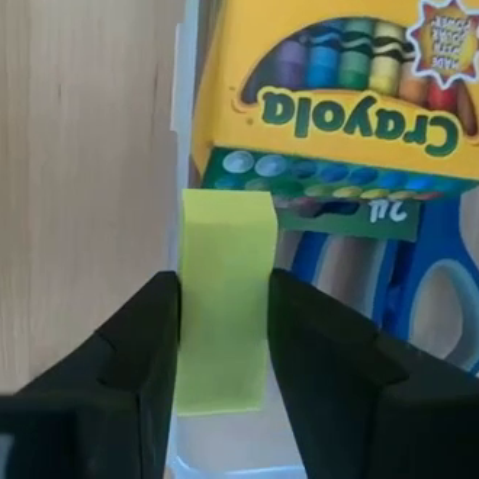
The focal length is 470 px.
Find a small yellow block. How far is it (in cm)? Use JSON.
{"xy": [224, 267], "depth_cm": 10.3}
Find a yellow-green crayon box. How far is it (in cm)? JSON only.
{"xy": [351, 73], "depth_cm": 12.0}
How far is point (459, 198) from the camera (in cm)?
15.6
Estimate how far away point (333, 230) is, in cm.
15.0
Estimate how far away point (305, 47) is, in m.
0.117
